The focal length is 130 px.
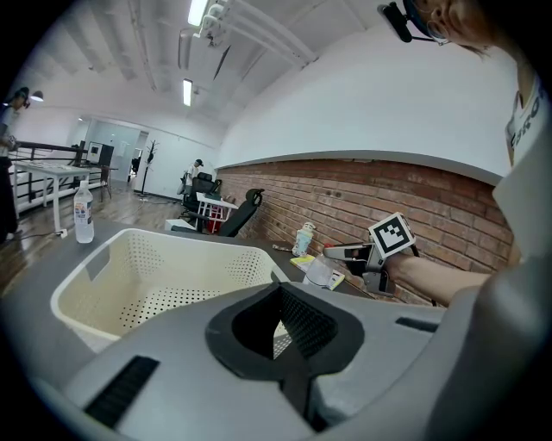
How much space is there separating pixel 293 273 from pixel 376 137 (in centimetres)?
78.0

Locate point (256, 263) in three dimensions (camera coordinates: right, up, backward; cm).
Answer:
(-5.9, -12.8, -36.4)

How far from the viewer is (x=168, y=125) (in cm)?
296.6

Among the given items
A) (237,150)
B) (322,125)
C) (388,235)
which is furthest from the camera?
(237,150)

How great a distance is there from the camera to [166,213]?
8.538ft

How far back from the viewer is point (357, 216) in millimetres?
660

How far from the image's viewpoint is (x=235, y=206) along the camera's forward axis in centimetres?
200.0

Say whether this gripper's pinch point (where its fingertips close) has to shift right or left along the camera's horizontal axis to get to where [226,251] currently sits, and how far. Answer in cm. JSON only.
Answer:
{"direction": "left", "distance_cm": 14.3}

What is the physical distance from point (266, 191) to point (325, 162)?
72.8 cm

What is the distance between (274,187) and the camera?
131.5 cm

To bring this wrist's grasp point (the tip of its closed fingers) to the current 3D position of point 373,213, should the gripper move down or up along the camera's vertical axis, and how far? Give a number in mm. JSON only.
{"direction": "up", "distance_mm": 84}

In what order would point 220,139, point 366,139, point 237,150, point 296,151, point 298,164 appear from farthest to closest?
point 220,139 → point 237,150 → point 298,164 → point 296,151 → point 366,139

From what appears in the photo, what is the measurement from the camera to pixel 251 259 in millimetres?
367

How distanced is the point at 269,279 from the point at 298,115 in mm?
1286

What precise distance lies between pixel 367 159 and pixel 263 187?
1106 mm

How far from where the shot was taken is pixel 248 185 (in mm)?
1825

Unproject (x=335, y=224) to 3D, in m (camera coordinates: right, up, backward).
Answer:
(0.361, -0.033, -0.757)

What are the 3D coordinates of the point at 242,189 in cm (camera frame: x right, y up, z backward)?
(-53.5, 45.9, -199.4)

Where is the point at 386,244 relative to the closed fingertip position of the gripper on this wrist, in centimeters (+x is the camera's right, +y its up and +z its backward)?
(19.2, 0.7, -8.5)

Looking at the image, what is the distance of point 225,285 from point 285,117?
1.50m

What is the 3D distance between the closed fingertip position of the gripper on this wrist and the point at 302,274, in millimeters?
542

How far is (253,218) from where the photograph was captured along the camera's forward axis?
156.6cm

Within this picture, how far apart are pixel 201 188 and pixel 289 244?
9.103 ft

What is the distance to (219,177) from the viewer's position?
142.81 inches

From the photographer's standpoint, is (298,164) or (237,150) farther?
(237,150)

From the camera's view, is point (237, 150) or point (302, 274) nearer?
point (302, 274)
